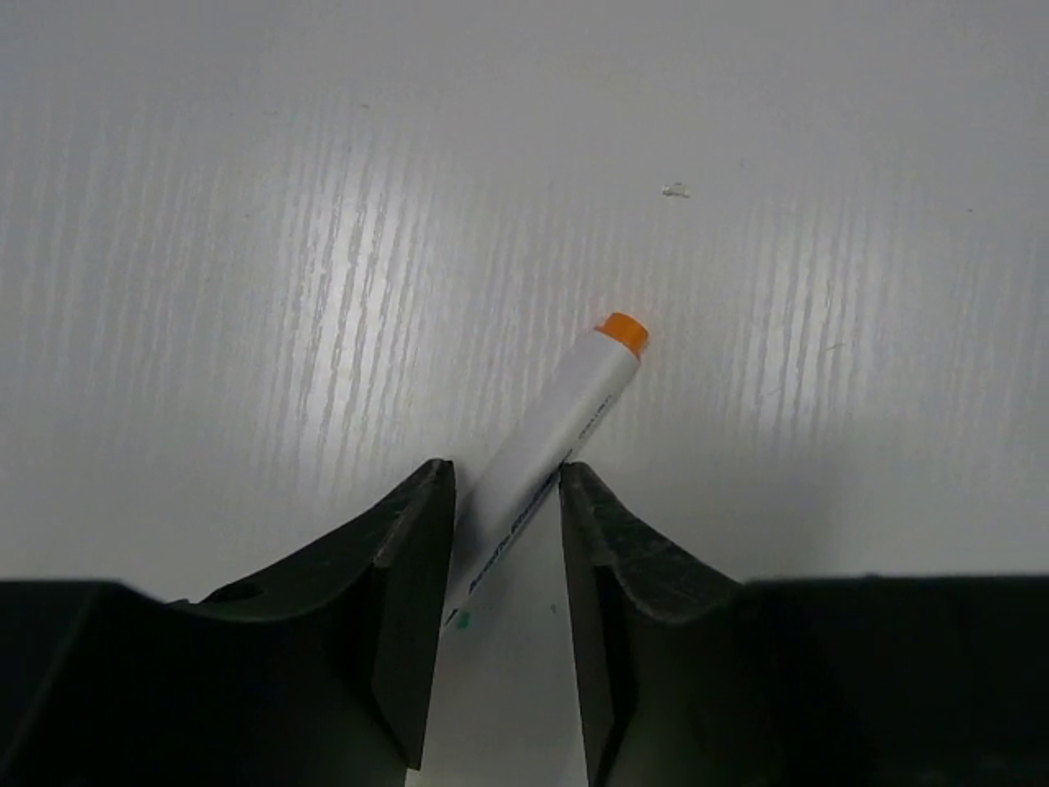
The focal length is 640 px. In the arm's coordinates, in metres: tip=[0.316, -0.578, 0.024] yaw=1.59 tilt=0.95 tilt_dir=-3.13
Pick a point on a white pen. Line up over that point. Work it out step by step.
White pen: pixel (558, 418)
Going straight down, the gripper lands at: (503, 472)
Error right in the image ~ 0.012 m
Error up in the image ~ 0.012 m
Image right, in the arm's axes = (cos(yaw), sin(yaw)) = (cos(1.59), sin(1.59)) = (-0.019, 1.000)
Image up, in the arm's axes = (-sin(yaw), cos(yaw)) = (-1.000, -0.019)
Move = error right * image right + error up * image up = 0.012 * (-0.019, 1.000) + 0.012 * (-1.000, -0.019) = (-0.012, 0.012) m
New position = tip + move = (0.316, -0.578) + (-0.012, 0.012) = (0.304, -0.566) m
Distance to move = sqrt((-0.012)**2 + 0.012**2) = 0.017 m
Lined up before moving (within 0.02 m)? 0.017 < 0.02, so yes
